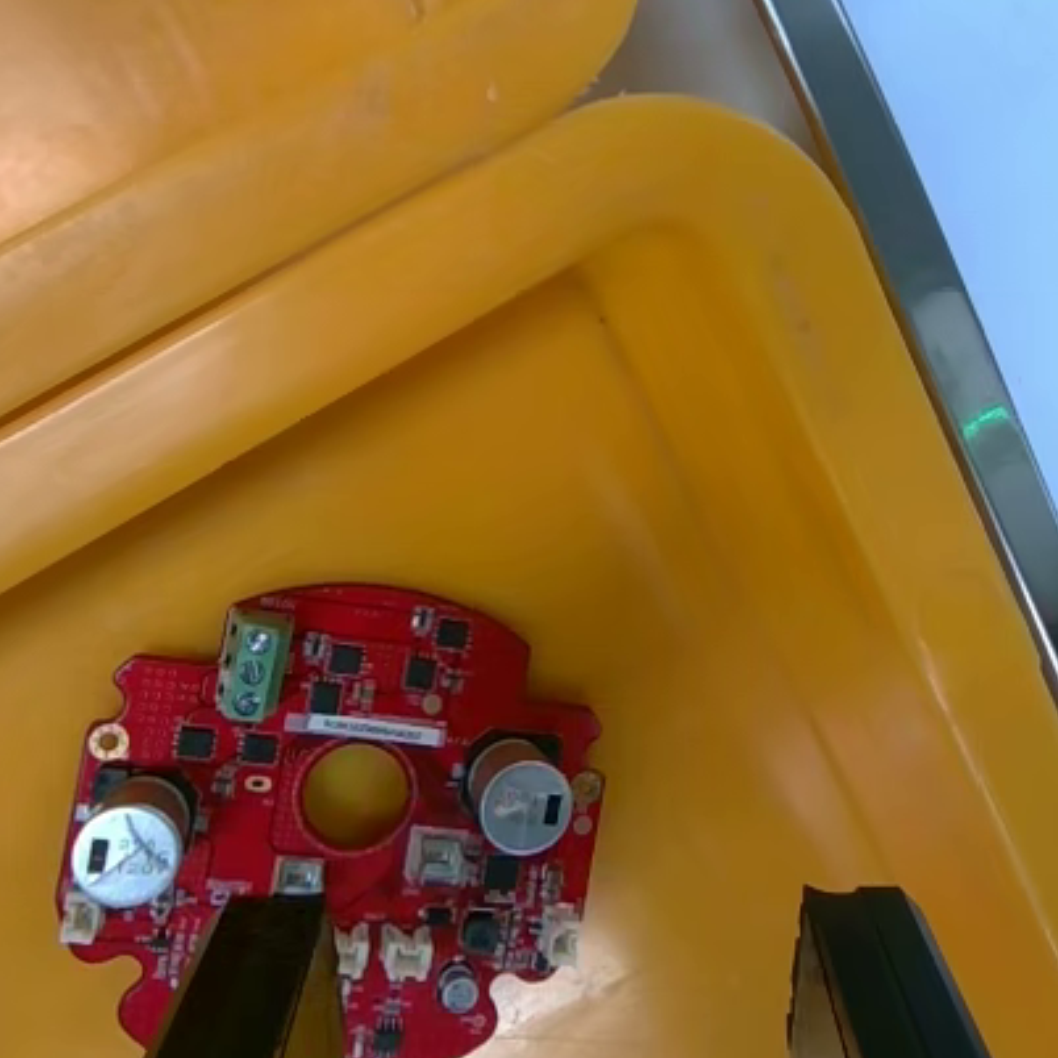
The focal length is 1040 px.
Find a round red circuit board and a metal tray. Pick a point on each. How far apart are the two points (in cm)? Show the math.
Round red circuit board: pixel (338, 817), depth ≈ 18.4 cm
Metal tray: pixel (877, 172), depth ≈ 16.3 cm
Gap across the image ≈ 14.2 cm
Depth gap = 18.4 - 16.3 = 2.1 cm
Total distance = √(gap across the image² + depth gap²) = √(14.2² + 2.1²) = 14.4 cm
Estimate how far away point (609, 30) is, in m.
0.11
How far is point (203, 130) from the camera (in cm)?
16.6
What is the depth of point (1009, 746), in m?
0.14
